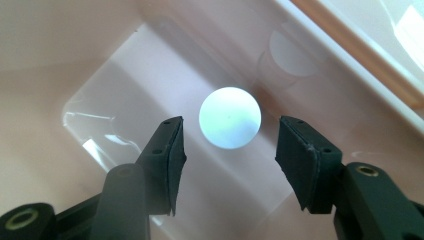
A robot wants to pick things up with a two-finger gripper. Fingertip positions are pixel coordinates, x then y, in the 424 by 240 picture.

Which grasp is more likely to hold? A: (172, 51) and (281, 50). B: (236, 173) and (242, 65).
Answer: B

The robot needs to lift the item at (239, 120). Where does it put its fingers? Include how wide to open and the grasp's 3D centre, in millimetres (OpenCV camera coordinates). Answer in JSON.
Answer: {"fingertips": [[201, 90], [257, 147]], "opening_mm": 62, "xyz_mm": [14, -1, 168]}

